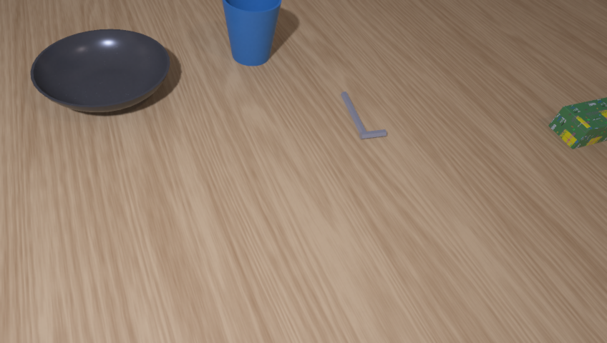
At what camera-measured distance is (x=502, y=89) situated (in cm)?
62.7

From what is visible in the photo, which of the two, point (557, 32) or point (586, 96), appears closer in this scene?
point (586, 96)

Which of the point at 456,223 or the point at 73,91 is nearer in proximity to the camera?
the point at 456,223

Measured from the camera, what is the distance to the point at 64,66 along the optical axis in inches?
20.80

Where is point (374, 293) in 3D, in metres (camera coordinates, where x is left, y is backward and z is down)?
(-0.068, -0.390, 0.116)

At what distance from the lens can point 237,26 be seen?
54.2 cm

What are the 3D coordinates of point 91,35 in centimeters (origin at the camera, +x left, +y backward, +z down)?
(28.3, -54.9, -18.2)

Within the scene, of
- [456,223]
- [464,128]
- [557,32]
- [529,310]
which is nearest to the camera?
[529,310]

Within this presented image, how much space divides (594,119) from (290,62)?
41.9 centimetres

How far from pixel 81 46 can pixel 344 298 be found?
467 millimetres

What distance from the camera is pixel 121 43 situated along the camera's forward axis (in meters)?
0.561

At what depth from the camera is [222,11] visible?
68.4 centimetres

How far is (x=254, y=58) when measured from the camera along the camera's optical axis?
58.5cm

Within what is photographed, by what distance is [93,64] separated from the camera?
0.550 metres

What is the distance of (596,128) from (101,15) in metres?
0.724

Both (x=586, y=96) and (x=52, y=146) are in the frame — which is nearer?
(x=52, y=146)

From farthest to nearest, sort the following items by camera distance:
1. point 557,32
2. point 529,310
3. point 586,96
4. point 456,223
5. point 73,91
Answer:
1. point 557,32
2. point 586,96
3. point 73,91
4. point 456,223
5. point 529,310

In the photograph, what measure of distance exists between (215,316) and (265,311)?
44 mm

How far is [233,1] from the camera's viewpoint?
22.52 inches

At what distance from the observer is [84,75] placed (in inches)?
21.15

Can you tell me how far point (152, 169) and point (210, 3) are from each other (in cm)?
37.2

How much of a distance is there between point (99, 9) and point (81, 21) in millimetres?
40

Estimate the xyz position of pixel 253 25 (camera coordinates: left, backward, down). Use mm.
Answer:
(66, -536, -191)
